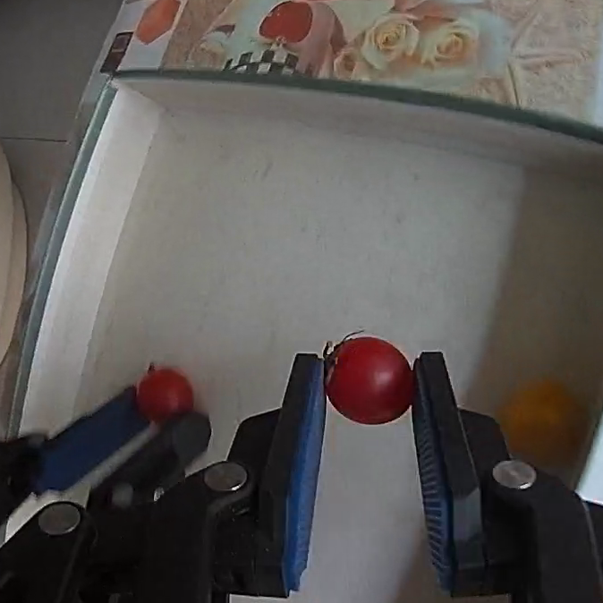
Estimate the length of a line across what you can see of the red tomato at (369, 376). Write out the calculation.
Actual size ≈ 2.0 cm
Edges: (369, 336), (369, 424)
Apparent size = 424 − 336 = 88 px
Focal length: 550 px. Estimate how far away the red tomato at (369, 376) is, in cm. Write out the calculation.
Distance = focal length × actual size / apparent size = 550 × 2.0 / 88 = 12.5 cm
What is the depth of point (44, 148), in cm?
124.1
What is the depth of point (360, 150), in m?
0.187
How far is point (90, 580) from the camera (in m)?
0.061
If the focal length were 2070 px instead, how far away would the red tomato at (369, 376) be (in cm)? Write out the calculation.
Distance = focal length × actual size / apparent size = 2070 × 2.0 / 88 = 47.0 cm
